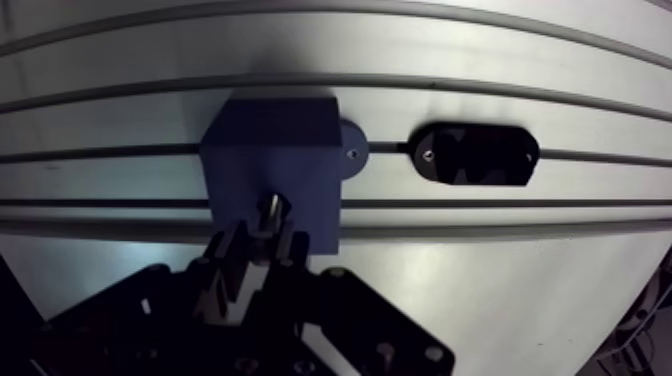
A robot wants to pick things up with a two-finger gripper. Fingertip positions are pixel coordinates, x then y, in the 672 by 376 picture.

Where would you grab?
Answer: [[452, 192], [503, 106]]

